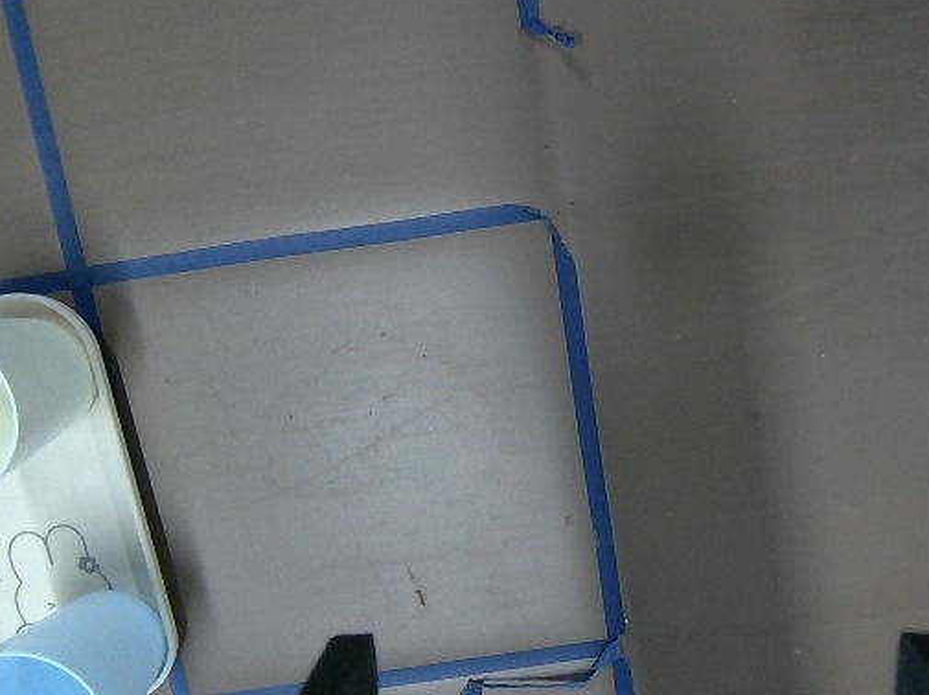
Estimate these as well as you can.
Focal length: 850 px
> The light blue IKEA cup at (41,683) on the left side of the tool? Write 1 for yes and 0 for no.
1
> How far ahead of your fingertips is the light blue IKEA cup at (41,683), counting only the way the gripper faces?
25.4 centimetres from the fingertips.
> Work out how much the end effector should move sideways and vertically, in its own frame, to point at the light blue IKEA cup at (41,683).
The gripper should go 28.7 centimetres to the left and 14.4 centimetres down.
